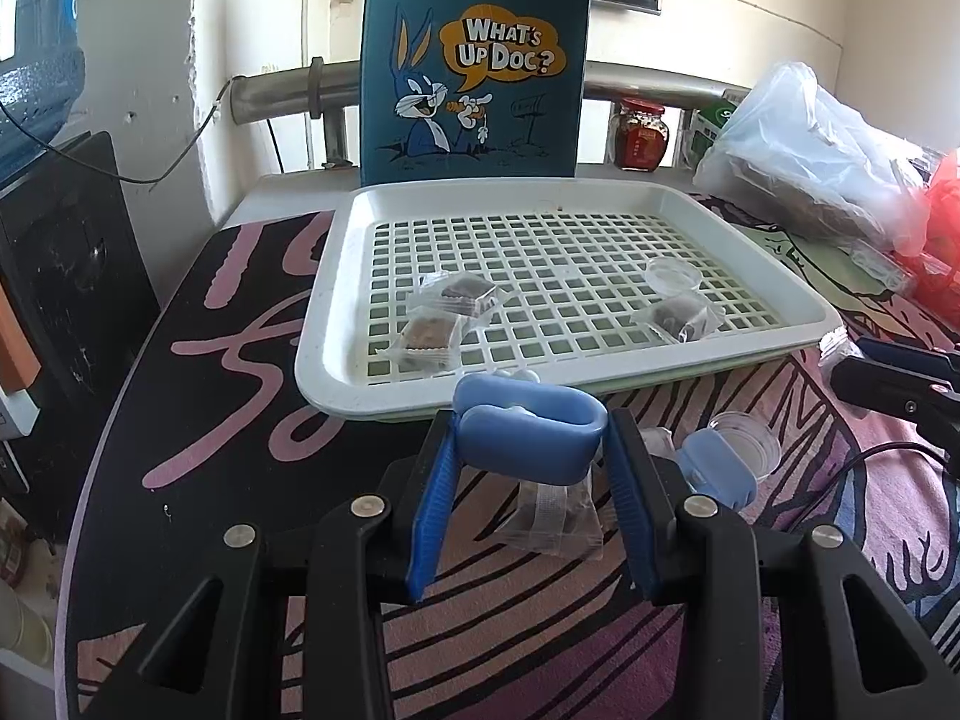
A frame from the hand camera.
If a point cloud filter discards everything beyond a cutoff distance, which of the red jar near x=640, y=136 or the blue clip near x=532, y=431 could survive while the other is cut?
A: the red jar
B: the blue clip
B
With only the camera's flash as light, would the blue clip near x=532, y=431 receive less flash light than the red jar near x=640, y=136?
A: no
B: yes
A
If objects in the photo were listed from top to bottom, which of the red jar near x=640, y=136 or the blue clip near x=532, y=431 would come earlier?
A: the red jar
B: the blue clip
A
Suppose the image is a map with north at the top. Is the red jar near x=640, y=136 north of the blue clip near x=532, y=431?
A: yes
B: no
A
